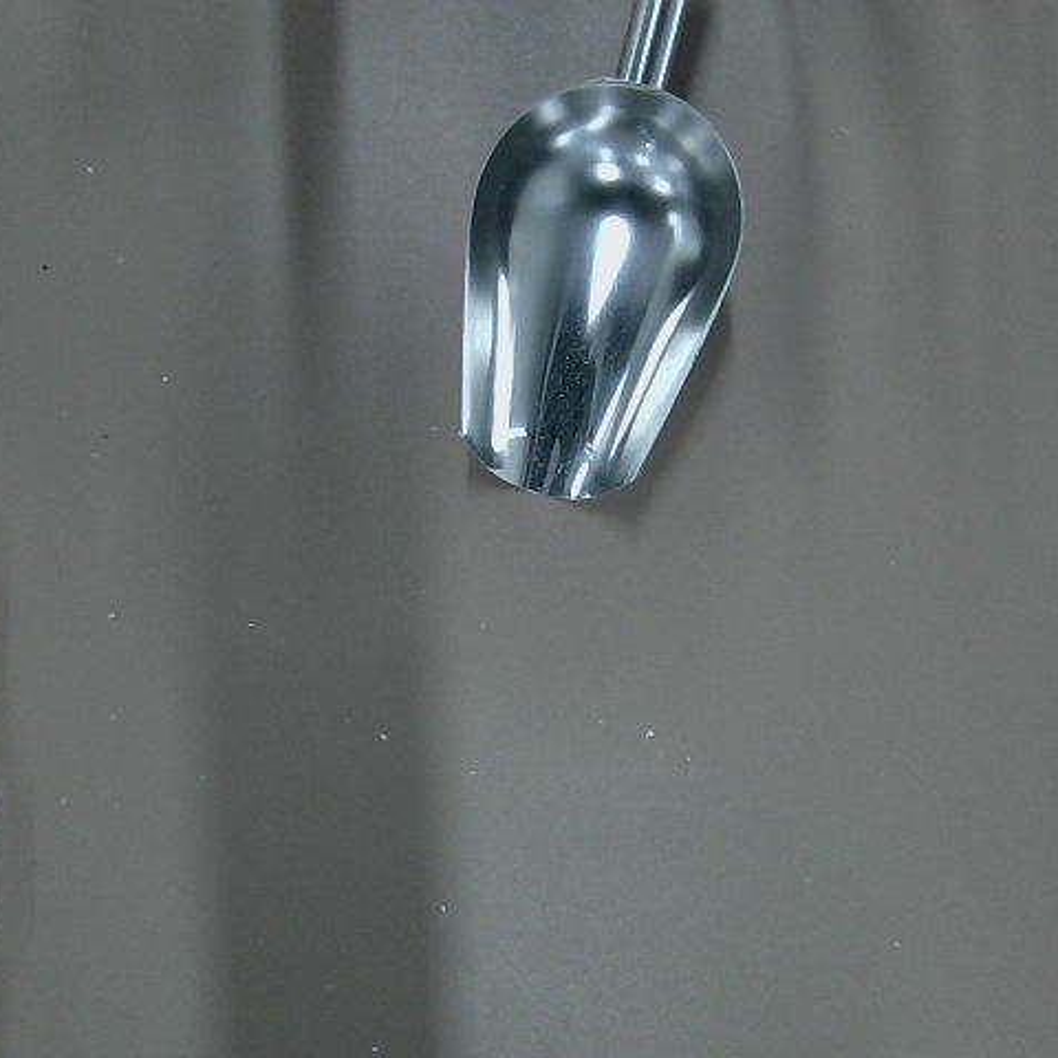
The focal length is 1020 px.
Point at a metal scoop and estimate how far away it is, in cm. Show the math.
Position in the image: (605, 230)
Endpoints: (473, 228), (732, 265)
Size in pixels = √((732 − 473)² + (265 − 228)²) = 262 px
True size ≈ 9.1 cm
Distance = focal length × true size / size in pixels = 1020 × 9.1 / 262 = 35.4 cm
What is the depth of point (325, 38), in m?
0.400
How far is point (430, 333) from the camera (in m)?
0.393
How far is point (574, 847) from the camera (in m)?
0.381
